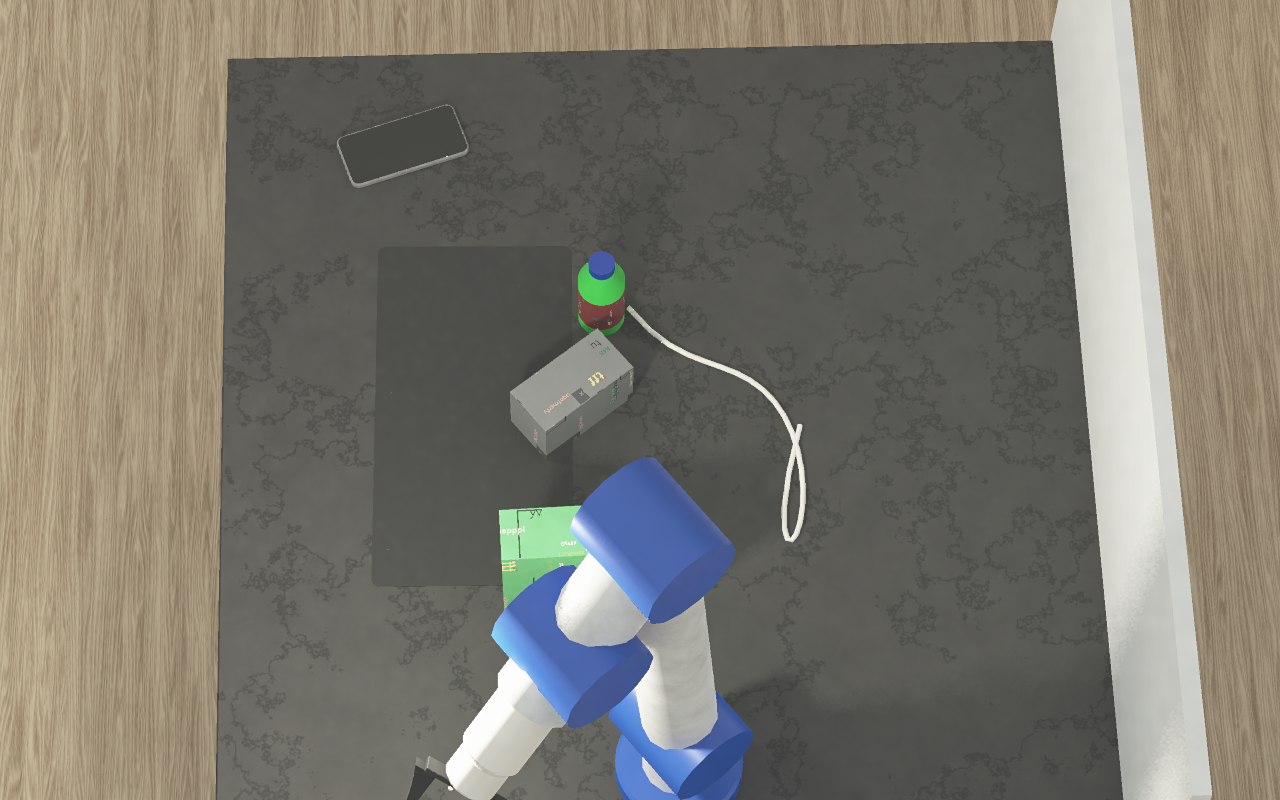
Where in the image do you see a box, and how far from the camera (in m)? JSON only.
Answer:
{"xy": [571, 393], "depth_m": 4.334}

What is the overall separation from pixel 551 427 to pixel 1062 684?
633mm

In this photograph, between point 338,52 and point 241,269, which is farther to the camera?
point 338,52

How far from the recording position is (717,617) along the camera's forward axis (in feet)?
14.10

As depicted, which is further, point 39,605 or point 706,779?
point 39,605

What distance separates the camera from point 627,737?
409.0 centimetres

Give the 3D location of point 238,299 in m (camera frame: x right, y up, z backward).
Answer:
(-0.463, 0.116, -4.468)

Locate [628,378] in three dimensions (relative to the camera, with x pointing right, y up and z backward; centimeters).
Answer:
(-1.3, 2.4, -436.6)

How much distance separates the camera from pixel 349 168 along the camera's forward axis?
4536mm

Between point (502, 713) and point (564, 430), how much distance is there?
0.71 meters

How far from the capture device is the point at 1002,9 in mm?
5448

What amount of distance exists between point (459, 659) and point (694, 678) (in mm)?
485

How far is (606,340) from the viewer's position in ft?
14.32

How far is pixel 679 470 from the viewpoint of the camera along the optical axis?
14.363 feet

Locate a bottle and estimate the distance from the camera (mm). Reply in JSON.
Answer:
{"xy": [601, 294], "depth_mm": 4368}

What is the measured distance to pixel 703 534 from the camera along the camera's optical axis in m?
3.55

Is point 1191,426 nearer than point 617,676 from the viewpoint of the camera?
No

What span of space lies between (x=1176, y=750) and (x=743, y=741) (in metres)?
0.49

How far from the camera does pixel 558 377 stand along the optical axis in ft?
14.25
